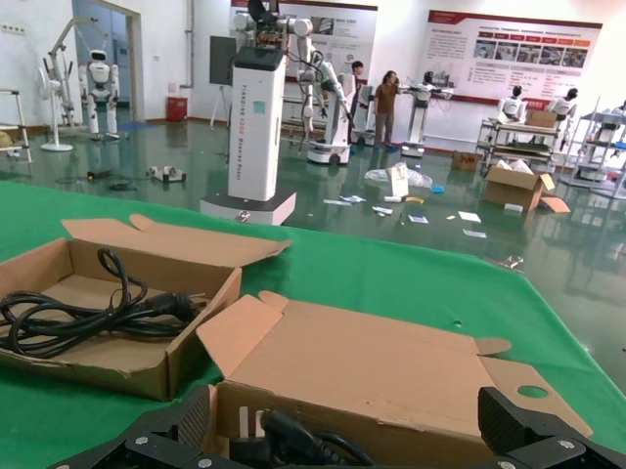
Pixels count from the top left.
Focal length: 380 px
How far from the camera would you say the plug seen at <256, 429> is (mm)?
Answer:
276
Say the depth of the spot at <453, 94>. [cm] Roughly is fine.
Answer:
639
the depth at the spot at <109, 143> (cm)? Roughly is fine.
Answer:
532
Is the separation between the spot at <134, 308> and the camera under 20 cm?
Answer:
nope
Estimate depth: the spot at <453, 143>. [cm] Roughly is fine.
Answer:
660
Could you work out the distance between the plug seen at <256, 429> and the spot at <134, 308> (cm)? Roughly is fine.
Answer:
22
